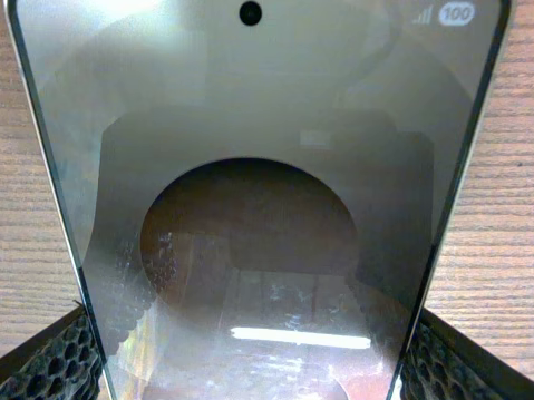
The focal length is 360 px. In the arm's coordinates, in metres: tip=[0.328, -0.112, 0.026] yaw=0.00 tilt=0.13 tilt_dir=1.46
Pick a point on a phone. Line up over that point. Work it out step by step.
Phone: pixel (256, 126)
Going straight down, the gripper lands at: (240, 329)
Gap right in the picture: about 0.003 m
Gap up in the picture: about 0.054 m
Picture right, in the arm's axes = (cos(yaw), sin(yaw)) = (cos(0.00), sin(0.00)) = (1.000, 0.000)
Picture up, in the arm's axes = (-sin(yaw), cos(yaw)) = (0.000, 1.000)
Move = gap right * picture right + gap up * picture up = 0.003 * (1.000, 0.000) + 0.054 * (0.000, 1.000) = (0.003, 0.054) m
New position = tip + move = (0.328, -0.112) + (0.003, 0.054) = (0.331, -0.058) m
Distance to move = sqrt(0.003^2 + 0.054^2) = 0.054 m
Lined up before the move (within 0.02 m)? 0.054 >= 0.02, so no
